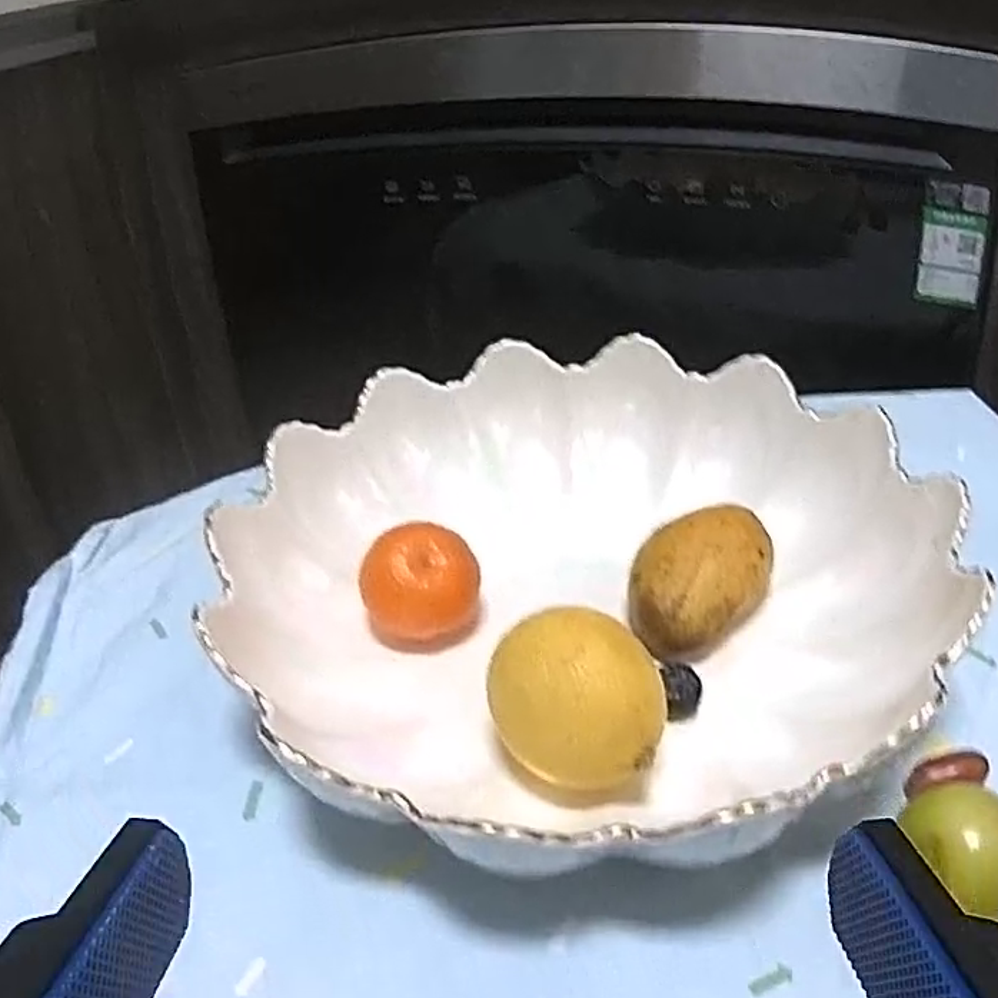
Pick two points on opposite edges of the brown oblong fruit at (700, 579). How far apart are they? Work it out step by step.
Physical size ~ 5.0 cm
Endpoints: (657, 527), (740, 628)
Size in pixels = sqrt((740 - 657)**2 + (628 - 527)**2) = 131 px
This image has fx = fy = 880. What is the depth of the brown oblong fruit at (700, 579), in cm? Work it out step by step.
Depth = focal length * physical size / size in pixels = 880 * 5.0 / 131 = 33.6 cm
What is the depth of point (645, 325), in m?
0.601
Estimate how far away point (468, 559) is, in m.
0.342
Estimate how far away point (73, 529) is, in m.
0.619
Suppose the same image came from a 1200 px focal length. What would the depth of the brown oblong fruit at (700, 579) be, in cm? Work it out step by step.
Depth = focal length * physical size / size in pixels = 1200 * 5.0 / 131 = 45.8 cm
